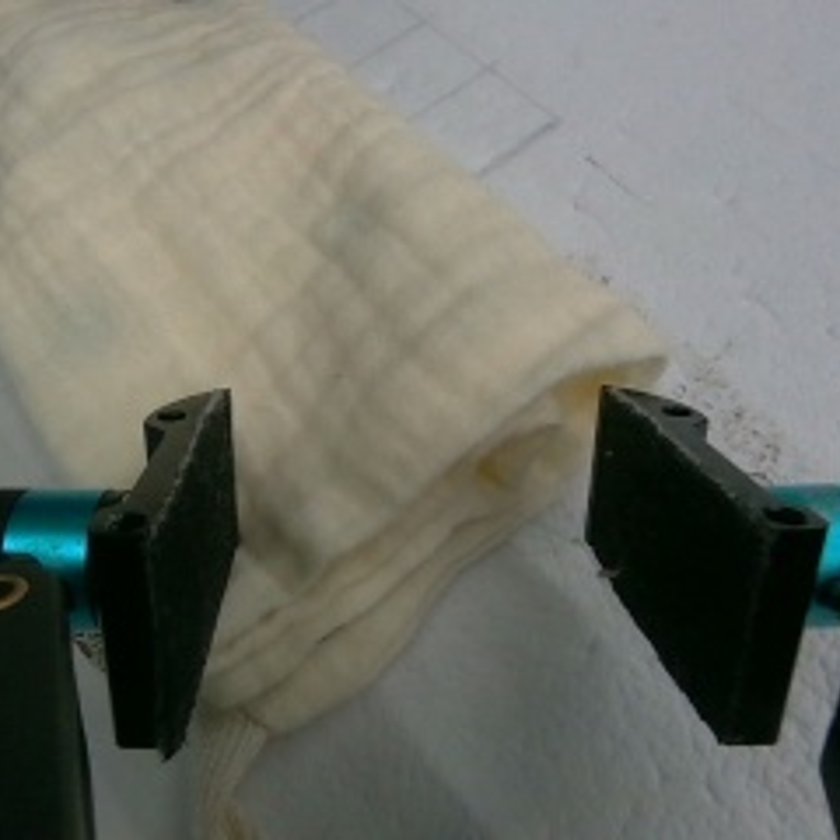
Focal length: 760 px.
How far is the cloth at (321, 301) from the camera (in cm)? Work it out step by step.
Actual span ≈ 7.5 cm
Opposite edges: (41, 425), (515, 217)
Span in the image = √((515 − 41)² + (425 − 217)²) = 518 px
Depth = focal length × actual span / span in the image = 760 × 7.5 / 518 = 11.0 cm
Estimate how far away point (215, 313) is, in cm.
11.8
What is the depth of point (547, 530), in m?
0.100
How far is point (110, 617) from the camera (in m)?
0.067
